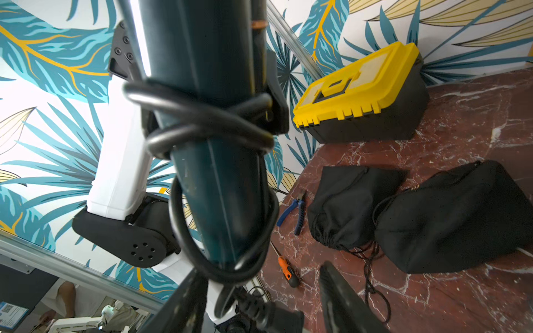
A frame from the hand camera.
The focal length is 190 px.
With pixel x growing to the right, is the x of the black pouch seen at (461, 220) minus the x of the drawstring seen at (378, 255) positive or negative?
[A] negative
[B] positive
B

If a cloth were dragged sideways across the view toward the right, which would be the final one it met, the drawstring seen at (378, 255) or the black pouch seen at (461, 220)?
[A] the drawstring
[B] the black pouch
B

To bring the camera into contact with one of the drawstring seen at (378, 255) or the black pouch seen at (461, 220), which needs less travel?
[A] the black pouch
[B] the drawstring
A

